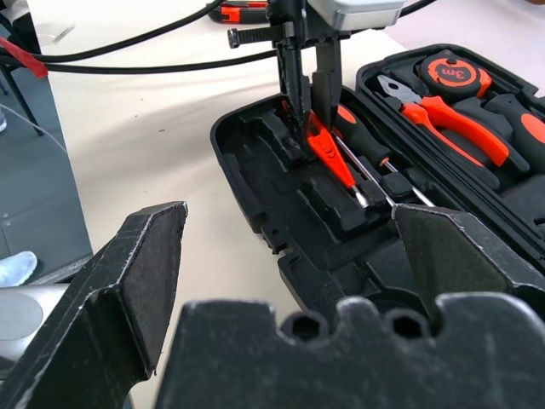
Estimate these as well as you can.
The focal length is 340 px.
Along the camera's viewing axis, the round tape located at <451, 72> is 32.4 cm out.
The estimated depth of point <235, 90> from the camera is 34.7 cm.
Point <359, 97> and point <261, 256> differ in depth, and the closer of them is point <261, 256>.
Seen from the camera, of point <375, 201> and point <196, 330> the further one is point <375, 201>.
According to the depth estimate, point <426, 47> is 34.8 cm from the camera.
